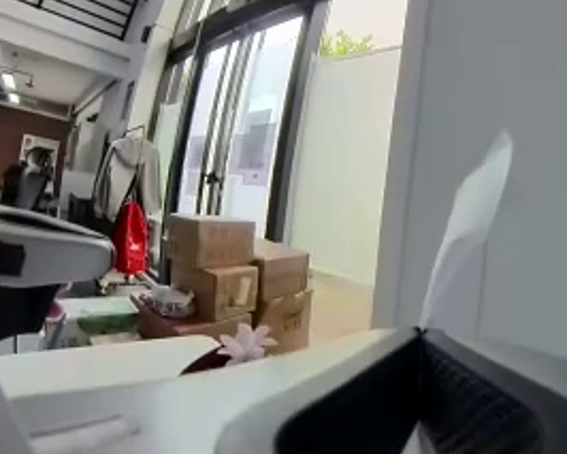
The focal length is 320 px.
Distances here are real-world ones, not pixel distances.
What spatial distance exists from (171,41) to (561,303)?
4610 millimetres

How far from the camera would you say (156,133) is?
3.917 m

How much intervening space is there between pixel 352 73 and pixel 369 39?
0.222 metres

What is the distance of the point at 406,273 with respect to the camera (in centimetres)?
102.6

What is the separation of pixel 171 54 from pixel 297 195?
303.8 cm

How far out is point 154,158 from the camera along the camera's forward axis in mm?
3201

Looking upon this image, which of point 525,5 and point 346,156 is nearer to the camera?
point 525,5

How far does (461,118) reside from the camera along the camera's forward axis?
2.843 ft

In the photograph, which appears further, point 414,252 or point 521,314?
point 414,252

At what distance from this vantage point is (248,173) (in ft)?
7.636

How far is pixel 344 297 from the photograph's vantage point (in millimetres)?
1661

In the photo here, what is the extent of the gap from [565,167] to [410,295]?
2.100 feet

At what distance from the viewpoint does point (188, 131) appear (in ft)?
10.410

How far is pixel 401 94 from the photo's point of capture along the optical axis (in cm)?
103.1

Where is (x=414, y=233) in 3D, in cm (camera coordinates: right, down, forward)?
(41.8, 2.9, 100.3)

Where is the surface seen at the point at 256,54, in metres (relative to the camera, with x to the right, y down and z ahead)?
(-0.282, -1.319, 2.423)

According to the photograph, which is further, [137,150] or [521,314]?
[137,150]

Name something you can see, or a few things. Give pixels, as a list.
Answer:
- sheet [463,224]
